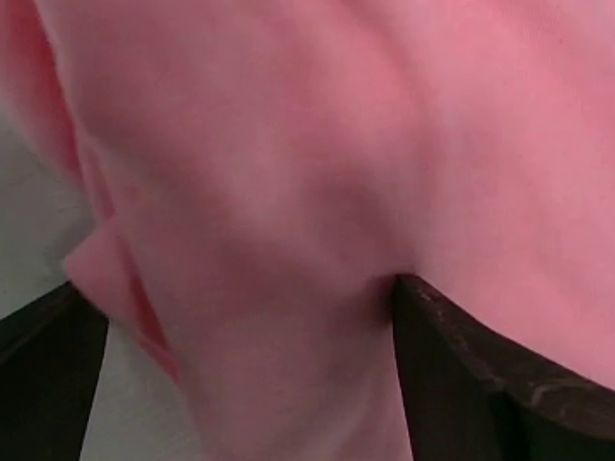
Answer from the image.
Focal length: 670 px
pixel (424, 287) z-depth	5 in
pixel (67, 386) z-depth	5 in
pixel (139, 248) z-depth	5 in
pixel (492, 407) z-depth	3 in
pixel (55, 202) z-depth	6 in
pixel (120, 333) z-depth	6 in
